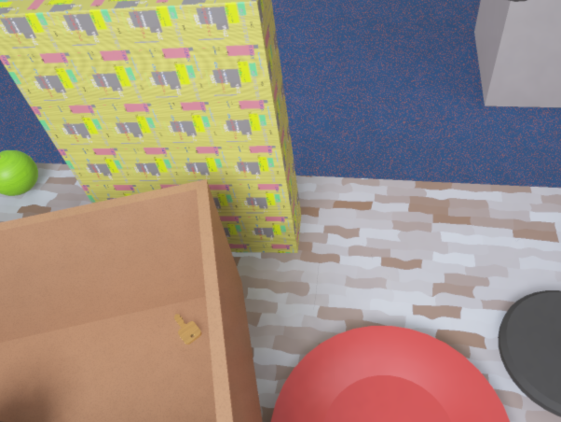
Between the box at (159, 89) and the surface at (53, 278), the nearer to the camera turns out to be the box at (159, 89).
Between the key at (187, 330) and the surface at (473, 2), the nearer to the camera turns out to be the key at (187, 330).
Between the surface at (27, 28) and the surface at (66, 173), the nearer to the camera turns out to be the surface at (27, 28).
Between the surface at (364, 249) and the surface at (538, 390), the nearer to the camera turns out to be the surface at (538, 390).
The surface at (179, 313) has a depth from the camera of 0.534 meters.
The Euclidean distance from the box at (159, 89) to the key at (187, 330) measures 0.252 meters.
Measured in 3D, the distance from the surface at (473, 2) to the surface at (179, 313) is 2.505 meters.
